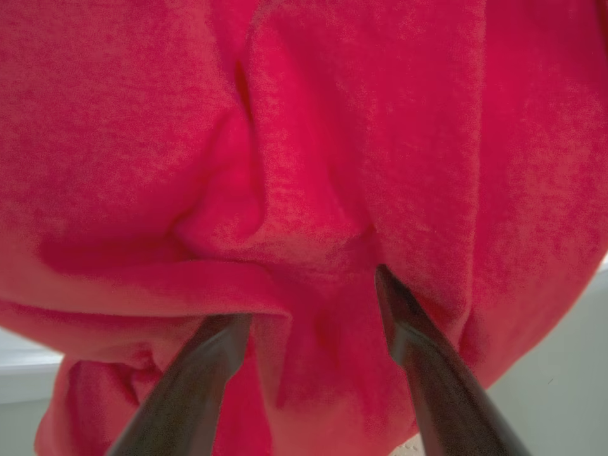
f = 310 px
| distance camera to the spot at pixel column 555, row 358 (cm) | 41.5 |
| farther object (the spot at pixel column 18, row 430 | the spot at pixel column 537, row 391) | spot at pixel column 537, row 391 |
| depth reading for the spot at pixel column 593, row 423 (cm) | 37.9 |
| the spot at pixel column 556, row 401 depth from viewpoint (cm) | 38.7 |
